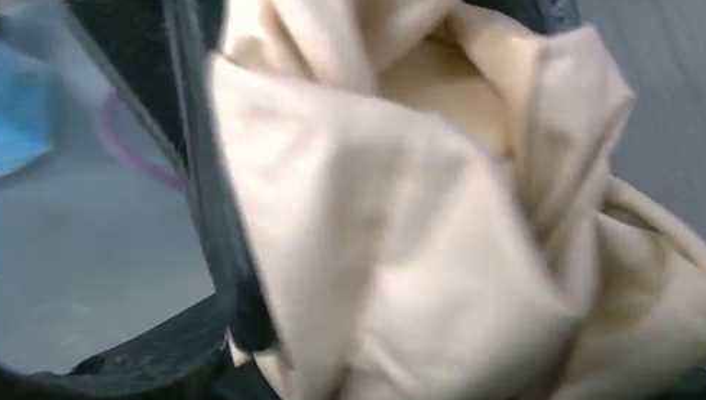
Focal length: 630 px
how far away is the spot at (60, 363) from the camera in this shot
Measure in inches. 20.4
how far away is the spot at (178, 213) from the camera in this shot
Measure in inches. 20.6
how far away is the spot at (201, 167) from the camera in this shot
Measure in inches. 2.8
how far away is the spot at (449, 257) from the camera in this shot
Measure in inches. 2.0
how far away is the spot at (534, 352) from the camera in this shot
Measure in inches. 2.1
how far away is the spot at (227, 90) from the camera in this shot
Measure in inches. 2.1
